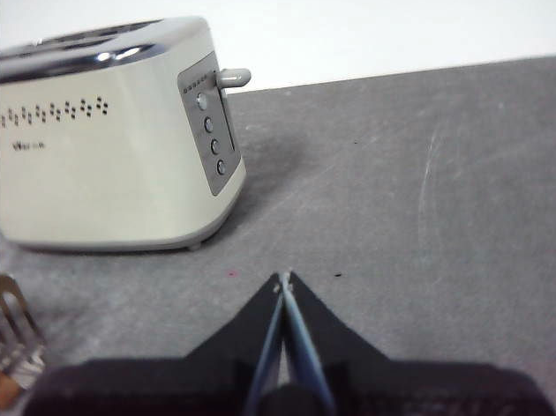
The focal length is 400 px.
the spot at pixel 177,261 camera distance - 0.364m.
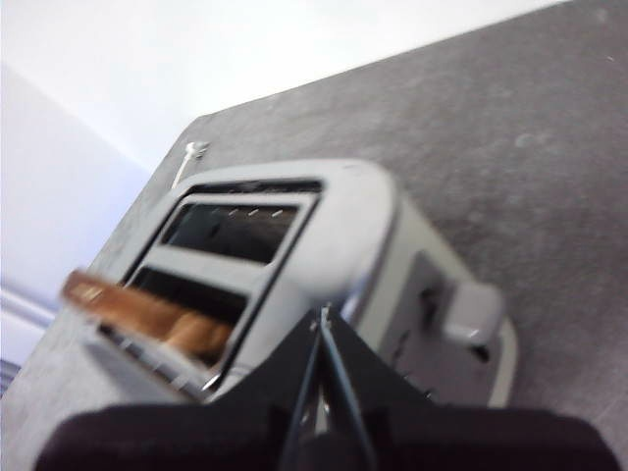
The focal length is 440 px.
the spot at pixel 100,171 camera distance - 1.365m.
